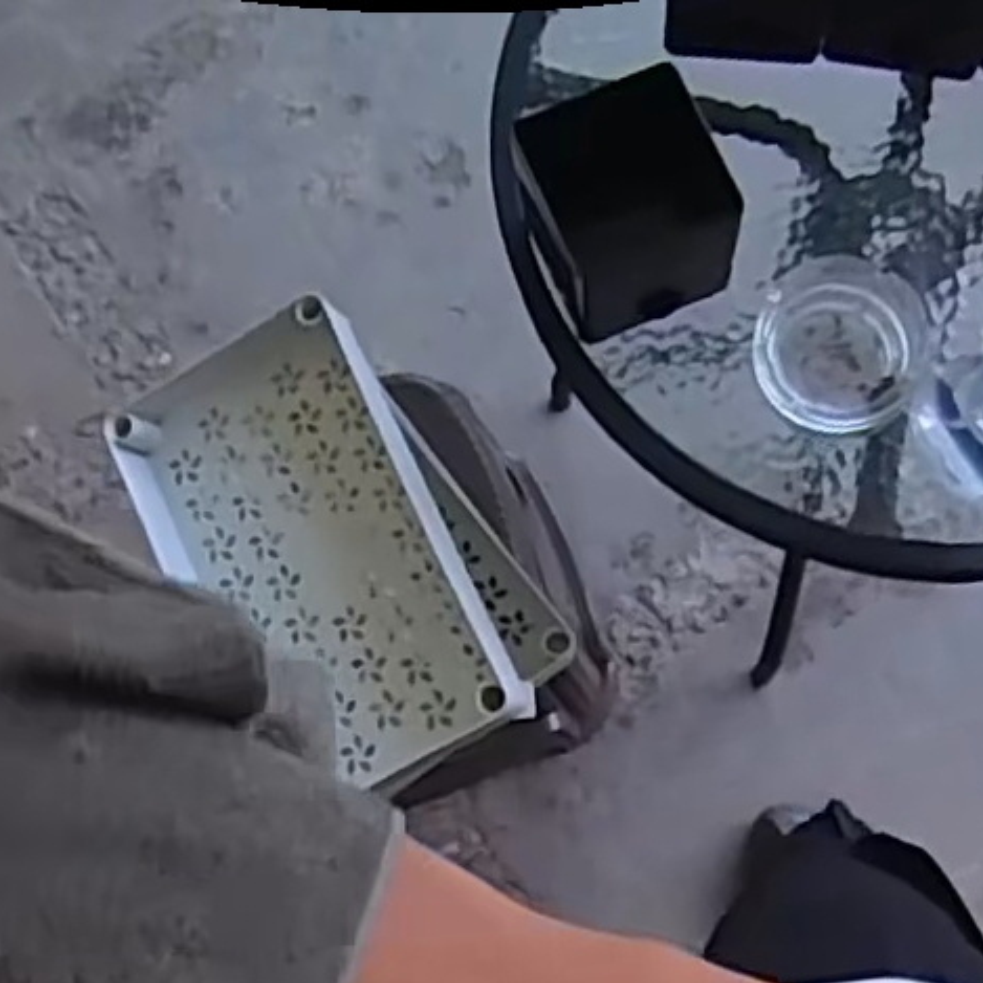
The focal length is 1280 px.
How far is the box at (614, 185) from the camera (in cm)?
80.9
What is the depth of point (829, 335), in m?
0.809
